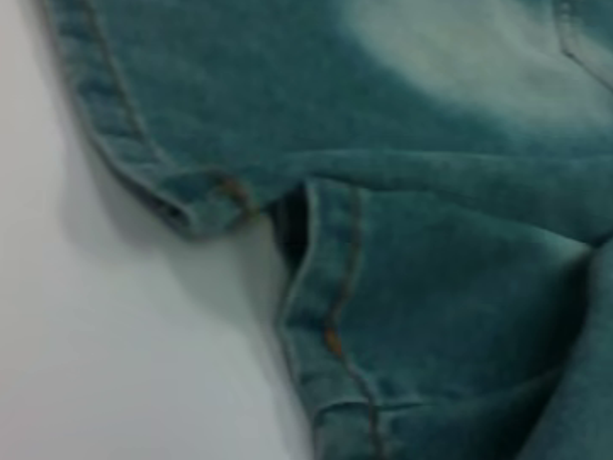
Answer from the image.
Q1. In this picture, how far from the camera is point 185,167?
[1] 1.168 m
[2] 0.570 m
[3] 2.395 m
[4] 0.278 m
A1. 4

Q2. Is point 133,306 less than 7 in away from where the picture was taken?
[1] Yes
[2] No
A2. 2

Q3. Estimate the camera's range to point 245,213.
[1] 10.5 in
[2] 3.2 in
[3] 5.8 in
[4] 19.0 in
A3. 1

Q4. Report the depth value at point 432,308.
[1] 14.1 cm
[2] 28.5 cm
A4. 2

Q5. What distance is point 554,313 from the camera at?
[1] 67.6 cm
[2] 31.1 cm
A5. 2

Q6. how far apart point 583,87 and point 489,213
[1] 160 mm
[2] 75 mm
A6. 1

